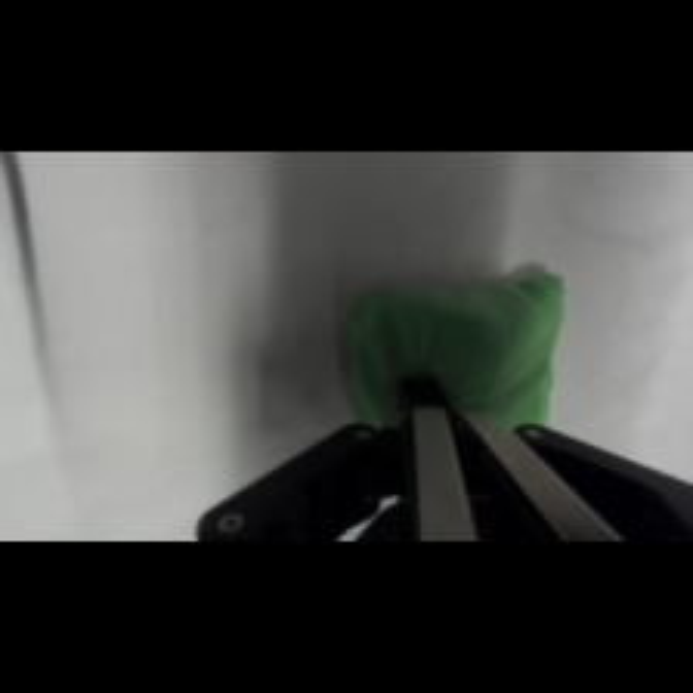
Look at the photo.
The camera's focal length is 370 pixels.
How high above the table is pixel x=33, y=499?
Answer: ~0 cm
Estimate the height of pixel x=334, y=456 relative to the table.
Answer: ~9 cm
